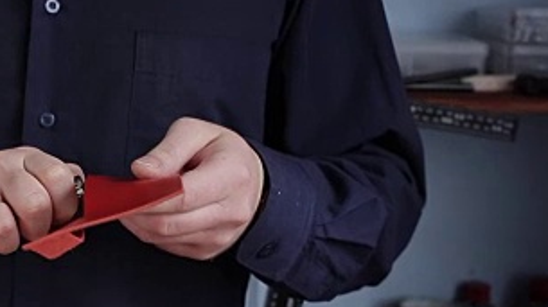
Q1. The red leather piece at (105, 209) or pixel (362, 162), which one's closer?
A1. the red leather piece at (105, 209)

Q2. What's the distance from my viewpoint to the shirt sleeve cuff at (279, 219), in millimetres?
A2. Roughly 1484 millimetres from the viewpoint.

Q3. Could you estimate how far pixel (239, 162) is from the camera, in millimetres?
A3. 1436 millimetres from the camera.

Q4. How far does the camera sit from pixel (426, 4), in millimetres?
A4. Around 2374 millimetres.

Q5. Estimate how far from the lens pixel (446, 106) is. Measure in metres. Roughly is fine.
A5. It's about 2.20 metres away.

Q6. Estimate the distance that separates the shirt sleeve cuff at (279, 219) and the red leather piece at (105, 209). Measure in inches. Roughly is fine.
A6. ~7 inches

